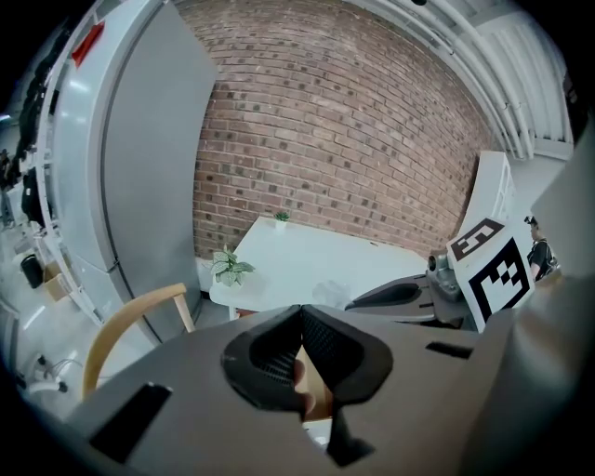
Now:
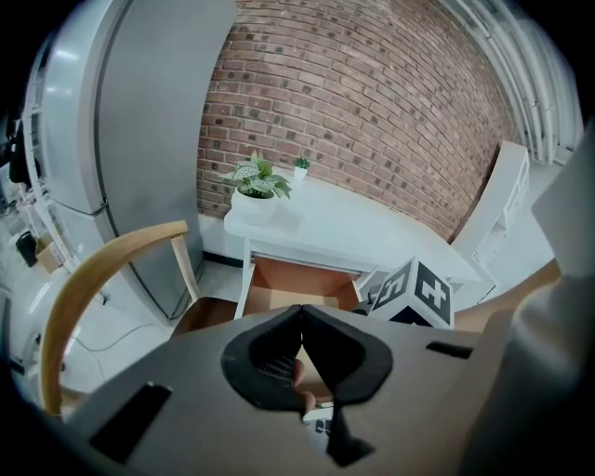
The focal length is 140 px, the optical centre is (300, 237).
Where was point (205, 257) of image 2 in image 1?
[203, 295]
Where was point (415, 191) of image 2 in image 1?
[395, 222]
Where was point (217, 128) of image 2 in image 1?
[208, 184]
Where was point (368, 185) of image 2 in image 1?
[348, 224]
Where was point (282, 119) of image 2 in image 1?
[263, 174]
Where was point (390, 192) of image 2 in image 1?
[370, 227]
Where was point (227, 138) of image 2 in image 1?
[218, 193]
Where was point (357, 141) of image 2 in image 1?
[332, 187]
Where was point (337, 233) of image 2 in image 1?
[296, 293]
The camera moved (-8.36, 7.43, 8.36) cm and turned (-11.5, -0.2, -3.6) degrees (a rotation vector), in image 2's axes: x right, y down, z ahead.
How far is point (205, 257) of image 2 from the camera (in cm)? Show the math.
Same point in image 1: (203, 295)
Lens distortion: too large to triangulate
Depth by eye ≈ 96.2 cm
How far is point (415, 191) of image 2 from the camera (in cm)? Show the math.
Same point in image 1: (395, 222)
Lens distortion: too large to triangulate
Depth by eye ≈ 78.8 cm
